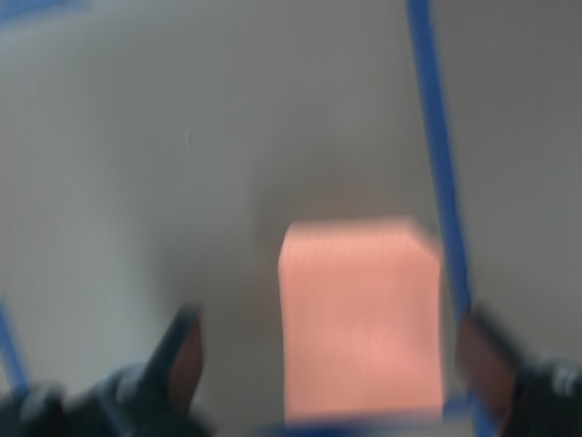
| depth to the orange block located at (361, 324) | 156 mm. |
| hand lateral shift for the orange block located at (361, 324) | Right by 12 mm. |
